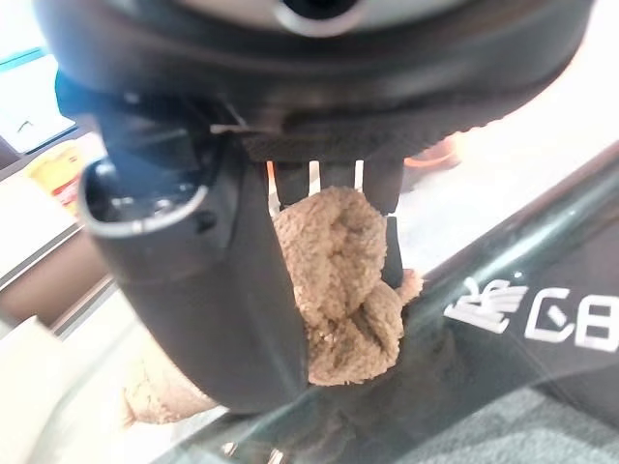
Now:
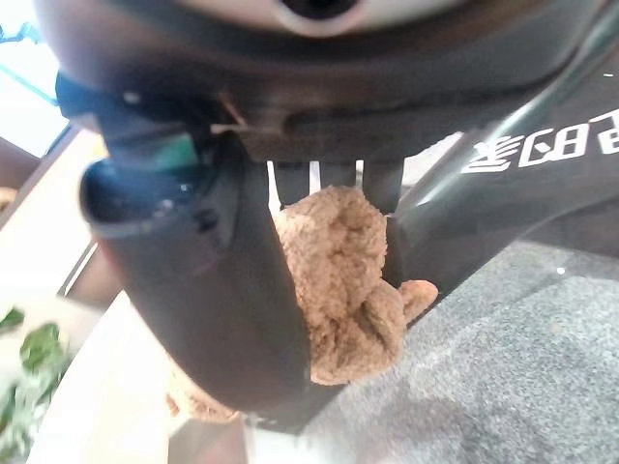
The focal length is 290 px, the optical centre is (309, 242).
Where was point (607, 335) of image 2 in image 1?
out of view
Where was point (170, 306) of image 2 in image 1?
on the gripper
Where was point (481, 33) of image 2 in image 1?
on the gripper
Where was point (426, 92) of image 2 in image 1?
on the gripper
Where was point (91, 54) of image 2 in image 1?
on the gripper
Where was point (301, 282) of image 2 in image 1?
moved
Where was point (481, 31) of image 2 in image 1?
on the gripper
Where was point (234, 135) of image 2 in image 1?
on the gripper
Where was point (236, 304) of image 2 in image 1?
on the gripper
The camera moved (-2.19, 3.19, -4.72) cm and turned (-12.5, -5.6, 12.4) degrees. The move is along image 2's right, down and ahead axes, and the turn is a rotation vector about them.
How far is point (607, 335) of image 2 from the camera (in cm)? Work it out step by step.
Match in image 1: out of view, so can't triangulate
Estimated depth ≈ 41.4 cm
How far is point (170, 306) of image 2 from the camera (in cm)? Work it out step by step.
Match in image 1: it moves with the camera, so can't triangulate
Estimated depth ≈ 6.4 cm
